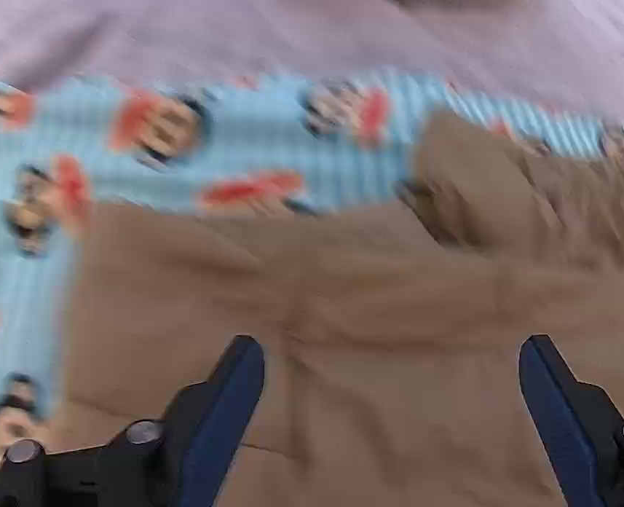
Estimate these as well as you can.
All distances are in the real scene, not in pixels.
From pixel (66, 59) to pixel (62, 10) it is 10.3 centimetres.
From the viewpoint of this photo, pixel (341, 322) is 22.5 centimetres away.
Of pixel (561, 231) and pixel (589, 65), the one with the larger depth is pixel (589, 65).
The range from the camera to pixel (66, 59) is 36.5 centimetres.
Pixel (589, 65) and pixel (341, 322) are 46.5 centimetres apart.
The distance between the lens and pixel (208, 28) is 39.8 centimetres.
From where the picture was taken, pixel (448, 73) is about 38.2 centimetres away.
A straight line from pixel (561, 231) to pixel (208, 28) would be 36.6 centimetres long.
